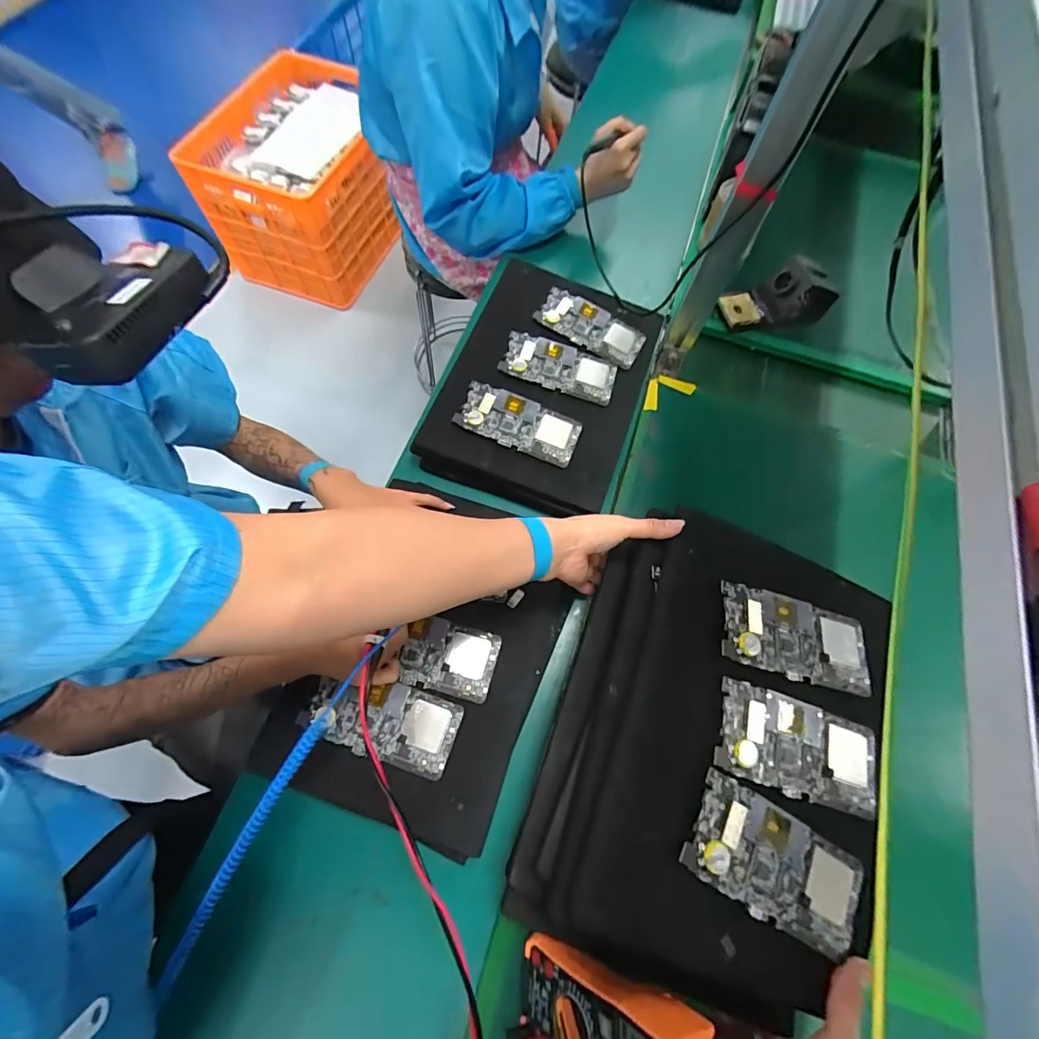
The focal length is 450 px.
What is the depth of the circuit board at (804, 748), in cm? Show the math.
Opposite edges: (721, 722), (876, 780)
Actual size ~ 14.0 cm
Size in the image = sqrt((876 - 721)**2 + (780 - 722)**2) = 165 px
Depth = focal length * actual size / size in the image = 450 * 14.0 / 165 = 38.2 cm
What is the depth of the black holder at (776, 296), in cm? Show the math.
Opposite edges: (727, 328), (826, 272)
Actual size ~ 17.3 cm
Size in the image = sqrt((826 - 727)**2 + (328 - 272)**2) = 114 px
Depth = focal length * actual size / size in the image = 450 * 17.3 / 114 = 68.3 cm
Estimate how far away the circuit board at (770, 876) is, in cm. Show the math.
Opposite edges: (696, 817), (855, 922)
Actual size ~ 14.7 cm
Size in the image = sqrt((855 - 696)**2 + (922 - 817)**2) = 191 px
Depth = focal length * actual size / size in the image = 450 * 14.7 / 191 = 34.6 cm
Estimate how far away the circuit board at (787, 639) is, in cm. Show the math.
Opposite edges: (724, 617), (868, 663)
Actual size ~ 13.9 cm
Size in the image = sqrt((868 - 724)**2 + (663 - 617)**2) = 151 px
Depth = focal length * actual size / size in the image = 450 * 13.9 / 151 = 41.4 cm
